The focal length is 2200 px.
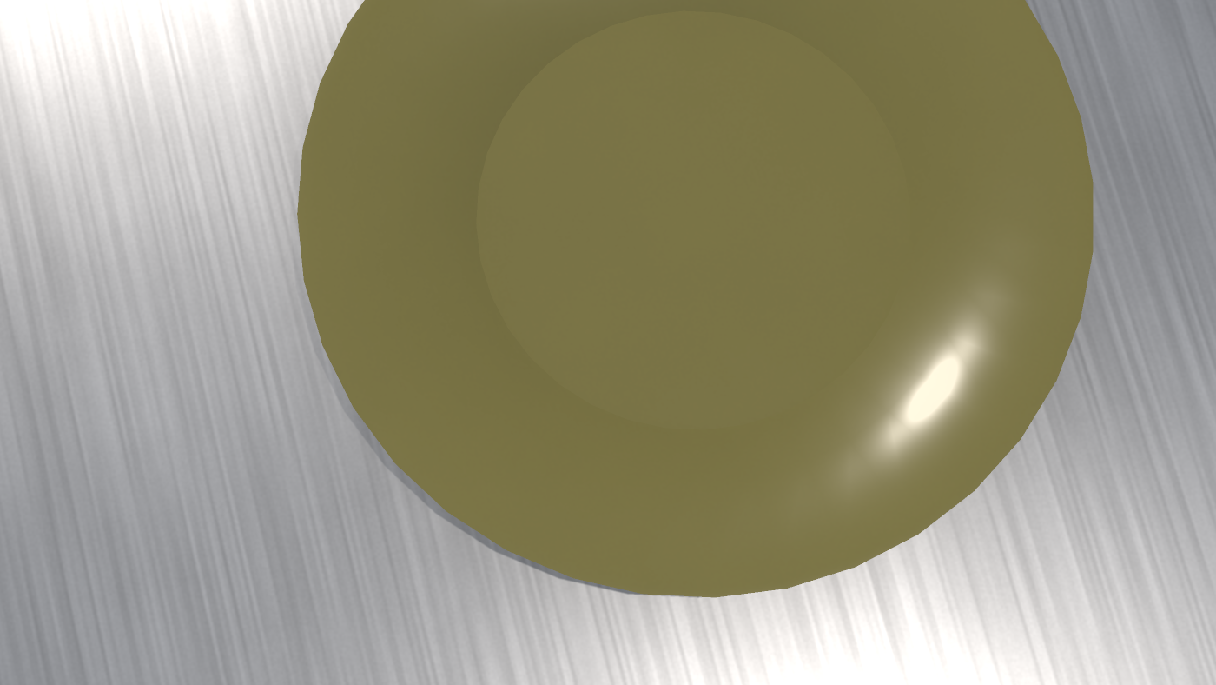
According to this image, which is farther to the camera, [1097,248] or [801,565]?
[1097,248]

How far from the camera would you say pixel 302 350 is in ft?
1.409

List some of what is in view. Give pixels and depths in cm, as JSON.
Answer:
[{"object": "plate", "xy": [696, 269], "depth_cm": 42.9}]

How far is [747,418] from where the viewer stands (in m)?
0.422

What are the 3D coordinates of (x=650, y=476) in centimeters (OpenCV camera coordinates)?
(0.8, 2.5, 41.4)

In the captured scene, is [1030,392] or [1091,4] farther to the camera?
[1091,4]

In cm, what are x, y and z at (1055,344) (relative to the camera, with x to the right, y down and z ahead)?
(8.4, 0.0, 41.3)

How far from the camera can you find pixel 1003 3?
0.428m

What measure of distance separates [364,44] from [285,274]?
0.048m

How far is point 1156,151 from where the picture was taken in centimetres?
43.8

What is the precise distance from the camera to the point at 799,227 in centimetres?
43.1

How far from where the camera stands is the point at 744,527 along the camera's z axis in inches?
16.09

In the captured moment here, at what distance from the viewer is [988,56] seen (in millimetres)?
428

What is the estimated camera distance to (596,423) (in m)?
0.420

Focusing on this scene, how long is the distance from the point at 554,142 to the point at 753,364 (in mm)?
59

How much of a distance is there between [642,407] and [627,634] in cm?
4.3

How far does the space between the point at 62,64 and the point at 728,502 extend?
161mm
